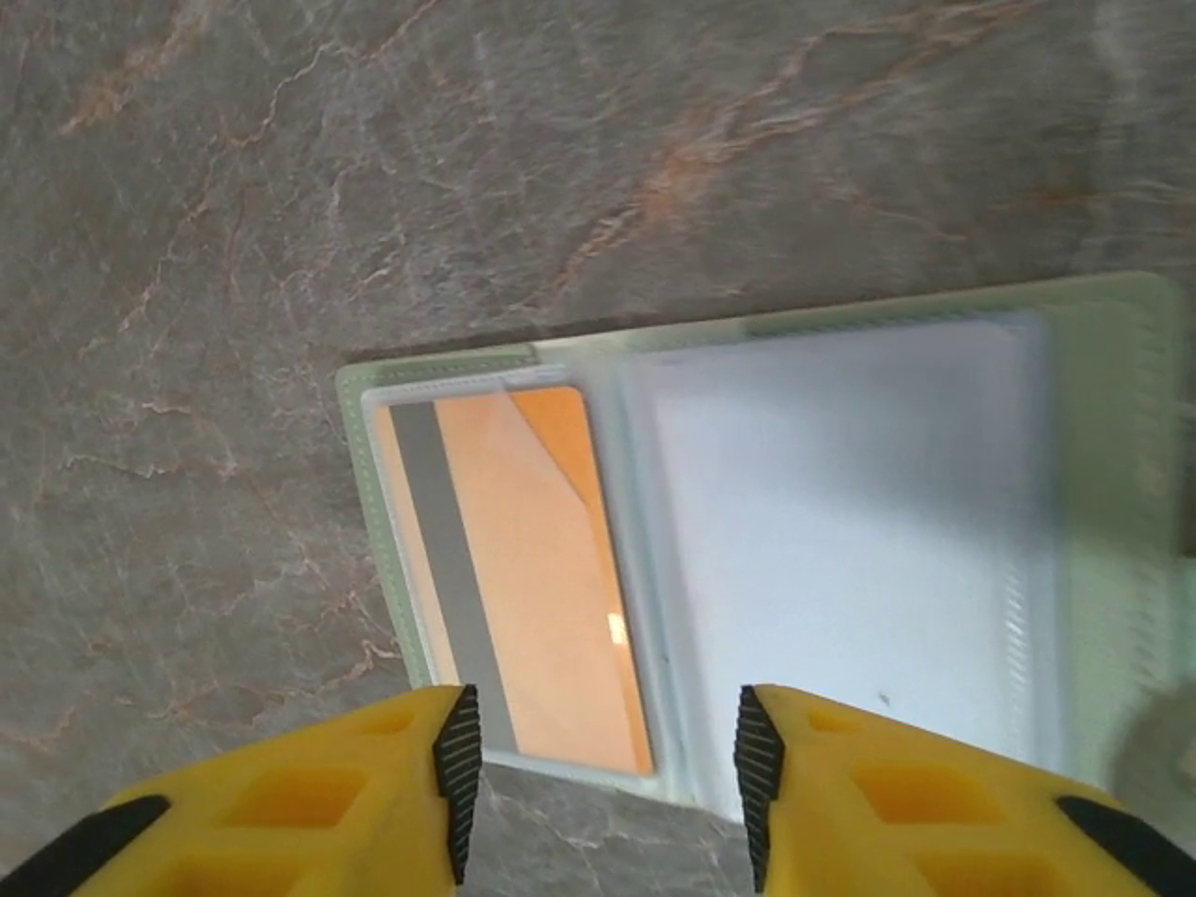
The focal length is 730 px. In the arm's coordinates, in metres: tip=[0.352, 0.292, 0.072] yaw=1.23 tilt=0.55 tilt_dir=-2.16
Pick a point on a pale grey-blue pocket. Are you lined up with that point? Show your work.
Pale grey-blue pocket: pixel (841, 561)
Spot straight below the gripper: (740, 566)
Offset right in the image ≈ 0.016 m
Offset up in the image ≈ 0.005 m
Image right, in the arm's axes = (cos(yaw), sin(yaw)) = (cos(1.23), sin(1.23)) = (0.334, 0.942)
Image up, in the arm's axes = (-sin(yaw), cos(yaw)) = (-0.942, 0.334)
Move = offset right × image right + offset up × image up = 0.016 × (0.334, 0.942) + 0.005 × (-0.942, 0.334) = (0.001, 0.017) m
Target = tip + move = (0.352, 0.292) + (0.001, 0.017) = (0.353, 0.309) m
Distance to move = √(0.001² + 0.017²) = 0.017 m
Lined up (within 0.02 m)? 0.017 < 0.02, so yes
